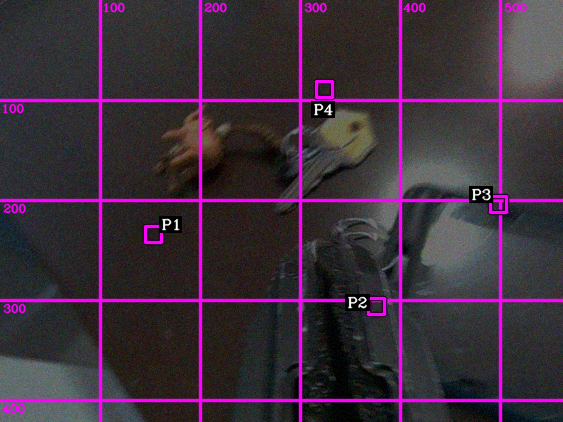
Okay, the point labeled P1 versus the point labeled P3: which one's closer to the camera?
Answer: The point labeled P3.
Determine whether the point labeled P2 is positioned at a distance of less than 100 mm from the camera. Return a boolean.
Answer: True
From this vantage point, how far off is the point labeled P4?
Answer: Around 176 mm.
